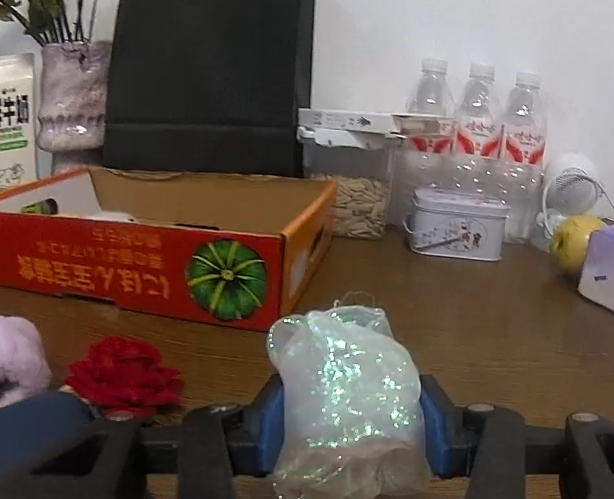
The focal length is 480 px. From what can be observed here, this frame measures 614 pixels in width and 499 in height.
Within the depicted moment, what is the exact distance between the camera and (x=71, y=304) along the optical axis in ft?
1.15

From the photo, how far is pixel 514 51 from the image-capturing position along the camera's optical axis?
554mm

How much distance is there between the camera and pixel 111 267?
33.7 centimetres

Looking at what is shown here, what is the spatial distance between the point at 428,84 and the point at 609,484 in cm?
58.2

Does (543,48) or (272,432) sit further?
(543,48)

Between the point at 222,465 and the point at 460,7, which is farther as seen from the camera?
the point at 460,7

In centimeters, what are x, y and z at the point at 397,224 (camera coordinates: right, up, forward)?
(11.2, 3.1, 58.8)

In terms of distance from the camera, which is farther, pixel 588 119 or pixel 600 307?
pixel 588 119

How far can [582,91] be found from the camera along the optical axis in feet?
1.80

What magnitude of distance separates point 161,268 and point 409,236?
0.29 metres

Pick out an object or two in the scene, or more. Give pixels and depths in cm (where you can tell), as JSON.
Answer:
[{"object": "glittery clear bag", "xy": [346, 389]}, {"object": "tin", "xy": [455, 231], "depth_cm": 49.9}, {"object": "pear", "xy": [571, 240], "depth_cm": 44.1}]

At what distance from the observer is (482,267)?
0.48 m

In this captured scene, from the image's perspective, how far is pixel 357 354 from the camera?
0.13 m

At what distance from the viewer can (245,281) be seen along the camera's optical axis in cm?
31.6

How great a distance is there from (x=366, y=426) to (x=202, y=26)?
0.52 m

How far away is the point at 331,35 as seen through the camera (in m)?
0.59

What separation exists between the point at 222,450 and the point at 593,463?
6.4 centimetres

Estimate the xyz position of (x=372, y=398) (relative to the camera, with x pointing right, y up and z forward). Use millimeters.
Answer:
(17, -39, 119)
